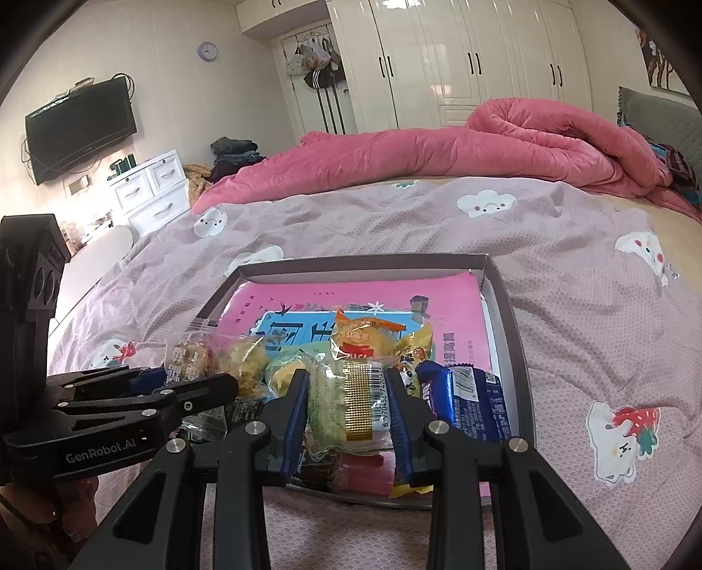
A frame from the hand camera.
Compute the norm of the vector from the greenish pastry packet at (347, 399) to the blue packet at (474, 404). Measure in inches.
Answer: Roughly 3.2 in.
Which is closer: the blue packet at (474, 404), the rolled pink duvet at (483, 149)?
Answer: Going with the blue packet.
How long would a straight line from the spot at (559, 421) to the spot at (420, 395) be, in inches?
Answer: Best guess: 4.3 in.
